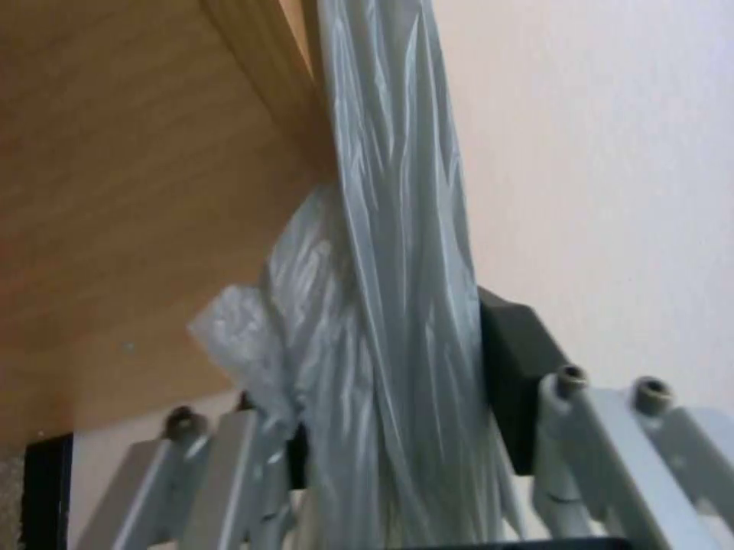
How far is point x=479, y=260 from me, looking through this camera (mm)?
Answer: The scene depth at point x=479, y=260 is 332 millimeters.
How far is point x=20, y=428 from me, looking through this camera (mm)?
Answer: The scene depth at point x=20, y=428 is 334 millimeters.
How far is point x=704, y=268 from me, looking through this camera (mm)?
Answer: The scene depth at point x=704, y=268 is 290 millimeters.
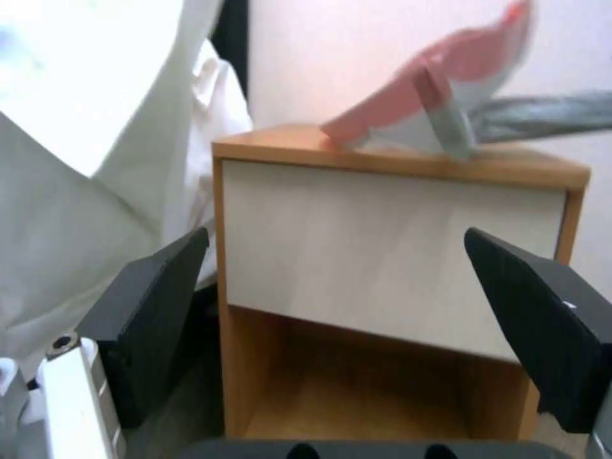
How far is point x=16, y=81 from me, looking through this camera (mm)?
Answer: The scene depth at point x=16, y=81 is 123 millimeters.
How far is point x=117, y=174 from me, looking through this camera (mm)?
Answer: The scene depth at point x=117, y=174 is 206 millimeters.
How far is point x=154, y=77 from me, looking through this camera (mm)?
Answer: The scene depth at point x=154, y=77 is 143 millimeters.
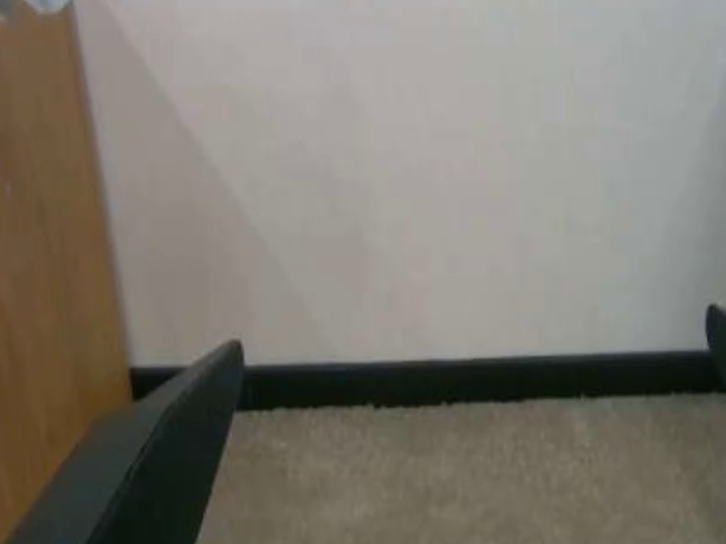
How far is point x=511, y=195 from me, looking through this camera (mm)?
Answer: The scene depth at point x=511, y=195 is 695 millimeters.
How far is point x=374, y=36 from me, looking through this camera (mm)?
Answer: The scene depth at point x=374, y=36 is 651 millimeters.
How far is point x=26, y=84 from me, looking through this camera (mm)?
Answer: The scene depth at point x=26, y=84 is 582 millimeters.
